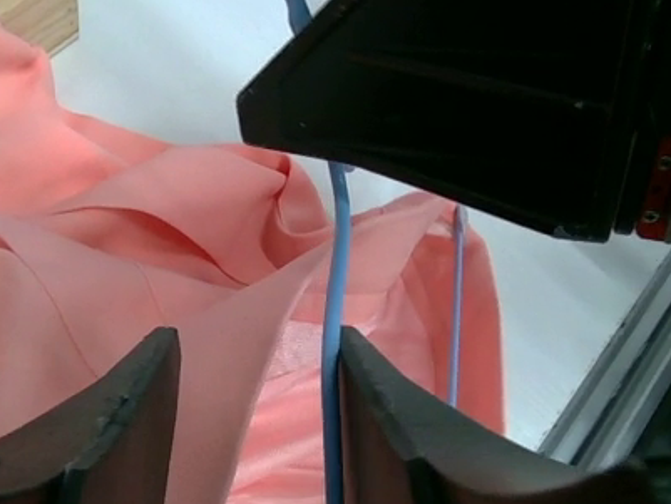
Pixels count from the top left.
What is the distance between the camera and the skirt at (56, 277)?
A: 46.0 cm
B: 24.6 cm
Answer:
B: 24.6 cm
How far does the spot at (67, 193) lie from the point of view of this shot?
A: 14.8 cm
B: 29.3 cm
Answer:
B: 29.3 cm
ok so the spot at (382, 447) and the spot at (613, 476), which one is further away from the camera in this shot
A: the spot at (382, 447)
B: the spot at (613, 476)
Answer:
A: the spot at (382, 447)
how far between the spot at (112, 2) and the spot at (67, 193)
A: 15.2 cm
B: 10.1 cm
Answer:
A: 15.2 cm
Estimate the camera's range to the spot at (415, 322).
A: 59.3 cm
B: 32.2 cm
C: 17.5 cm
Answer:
B: 32.2 cm
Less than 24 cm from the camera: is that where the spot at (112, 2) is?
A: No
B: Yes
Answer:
A: No
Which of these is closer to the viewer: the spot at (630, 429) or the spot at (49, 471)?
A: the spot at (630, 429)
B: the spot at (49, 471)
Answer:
B: the spot at (49, 471)
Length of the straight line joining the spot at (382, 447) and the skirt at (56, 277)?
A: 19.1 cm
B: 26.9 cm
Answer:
A: 19.1 cm
